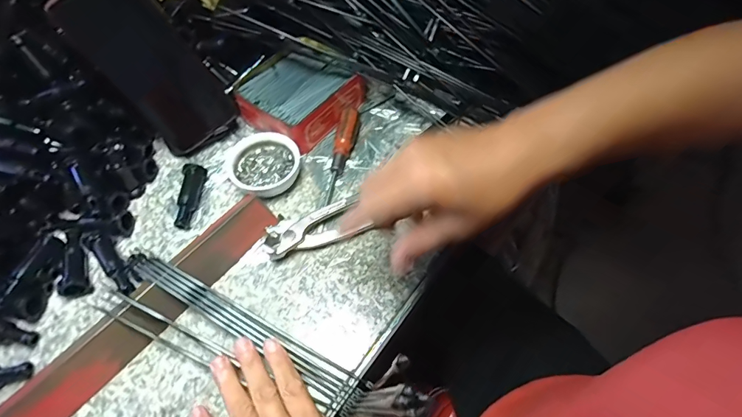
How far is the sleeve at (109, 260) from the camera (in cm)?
37.3
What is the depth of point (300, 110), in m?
0.447
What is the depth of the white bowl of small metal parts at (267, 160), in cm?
42.7
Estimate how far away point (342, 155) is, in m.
0.430
